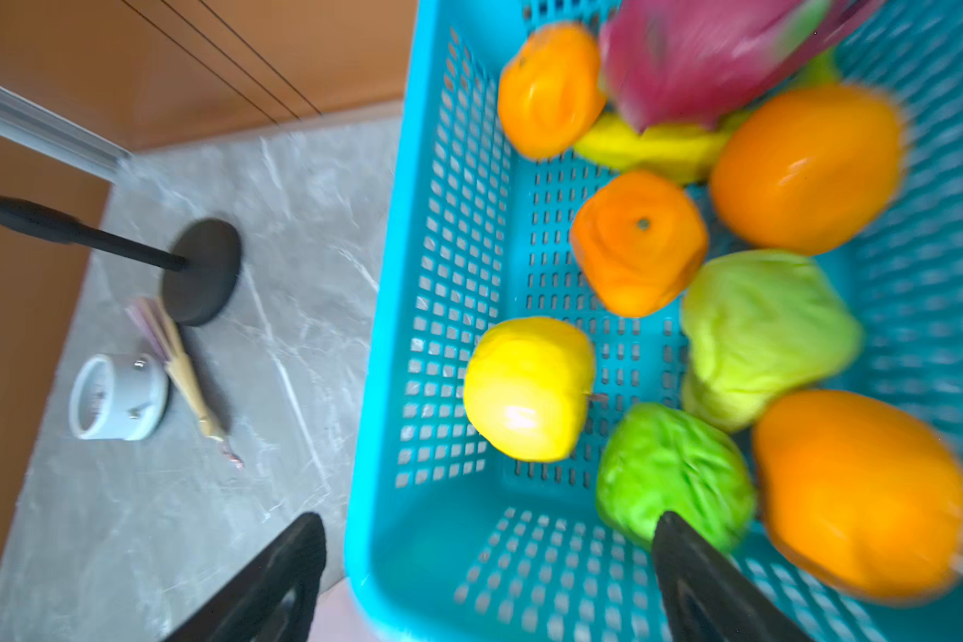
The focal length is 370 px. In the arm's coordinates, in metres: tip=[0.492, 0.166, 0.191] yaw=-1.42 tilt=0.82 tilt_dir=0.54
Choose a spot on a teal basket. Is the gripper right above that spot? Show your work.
Teal basket: pixel (491, 569)
Going straight down, the gripper lands at: (577, 471)
Gap right in the image ≈ -0.034 m
Gap up in the image ≈ -0.036 m
Image right, in the arm's axes = (cos(yaw), sin(yaw)) = (cos(-1.42), sin(-1.42)) = (0.150, -0.989)
Image up, in the arm's axes = (-sin(yaw), cos(yaw)) = (0.989, 0.150)
Move = gap right · image right + gap up · image up = -0.034 · (0.150, -0.989) + (-0.036) · (0.989, 0.150) = (-0.041, 0.028) m
New position = tip + move = (0.492, 0.166) + (-0.041, 0.028) = (0.451, 0.194) m
Length of the move = √((-0.041)² + 0.028²) = 0.050 m
Lined up (within 0.02 m)? 0.050 ≥ 0.02, so no
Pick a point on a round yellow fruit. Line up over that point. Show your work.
Round yellow fruit: pixel (531, 367)
Going straight down, the gripper lands at: (577, 471)
Gap right in the image ≈ -0.008 m
Gap up in the image ≈ 0.052 m
Image right, in the arm's axes = (cos(yaw), sin(yaw)) = (cos(-1.42), sin(-1.42)) = (0.150, -0.989)
Image up, in the arm's axes = (-sin(yaw), cos(yaw)) = (0.989, 0.150)
Move = gap right · image right + gap up · image up = -0.008 · (0.150, -0.989) + 0.052 · (0.989, 0.150) = (0.050, 0.016) m
New position = tip + move = (0.492, 0.166) + (0.050, 0.016) = (0.542, 0.182) m
Length of the move = √(0.050² + 0.016²) = 0.052 m
Lined up already (within 0.02 m)? 0.052 ≥ 0.02, so no
